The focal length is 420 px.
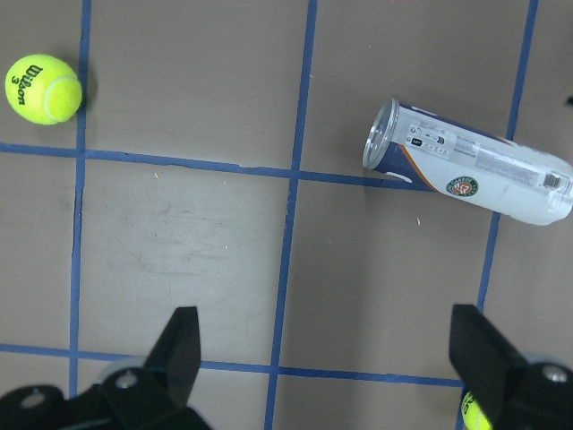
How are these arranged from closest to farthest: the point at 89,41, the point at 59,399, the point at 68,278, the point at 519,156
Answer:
the point at 59,399
the point at 519,156
the point at 89,41
the point at 68,278

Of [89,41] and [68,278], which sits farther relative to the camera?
[68,278]

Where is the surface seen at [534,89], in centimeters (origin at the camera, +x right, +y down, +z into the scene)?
(27.1, -14.0, 47.0)

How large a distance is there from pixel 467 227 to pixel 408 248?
7.3 cm

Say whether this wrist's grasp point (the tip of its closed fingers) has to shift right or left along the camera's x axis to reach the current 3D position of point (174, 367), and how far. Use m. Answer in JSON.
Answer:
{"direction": "left", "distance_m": 0.045}

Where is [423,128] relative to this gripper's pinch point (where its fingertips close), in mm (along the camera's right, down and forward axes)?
(112, -120, 241)

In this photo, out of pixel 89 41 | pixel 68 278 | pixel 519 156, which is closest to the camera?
pixel 519 156

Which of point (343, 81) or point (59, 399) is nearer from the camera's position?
point (59, 399)

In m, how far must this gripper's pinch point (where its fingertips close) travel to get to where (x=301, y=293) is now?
0.335

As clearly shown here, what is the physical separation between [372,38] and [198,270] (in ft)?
1.062

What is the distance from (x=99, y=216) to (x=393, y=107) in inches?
13.32

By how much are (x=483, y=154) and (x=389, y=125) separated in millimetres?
97

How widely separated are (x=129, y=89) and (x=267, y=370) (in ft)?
1.174

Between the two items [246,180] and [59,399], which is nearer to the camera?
[59,399]

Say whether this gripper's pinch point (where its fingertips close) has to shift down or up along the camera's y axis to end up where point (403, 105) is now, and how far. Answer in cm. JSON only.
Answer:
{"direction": "up", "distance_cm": 14.5}

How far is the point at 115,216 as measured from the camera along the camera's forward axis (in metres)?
0.471

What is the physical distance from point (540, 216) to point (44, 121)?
1.667 feet

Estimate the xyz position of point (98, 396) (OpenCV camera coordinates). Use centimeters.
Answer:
(-4.4, 4.1, 9.5)

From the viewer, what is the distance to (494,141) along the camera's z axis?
0.412 m

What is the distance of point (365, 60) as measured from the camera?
45.9 cm

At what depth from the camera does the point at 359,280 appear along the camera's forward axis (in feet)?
1.609

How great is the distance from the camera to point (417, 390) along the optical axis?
51.1 cm

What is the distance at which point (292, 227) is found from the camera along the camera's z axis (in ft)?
1.573

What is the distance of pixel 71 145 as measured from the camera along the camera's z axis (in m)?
0.459

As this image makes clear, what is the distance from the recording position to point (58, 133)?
1.500ft

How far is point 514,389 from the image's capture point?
10.2 cm

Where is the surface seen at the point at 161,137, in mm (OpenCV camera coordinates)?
(-146, -84, 461)
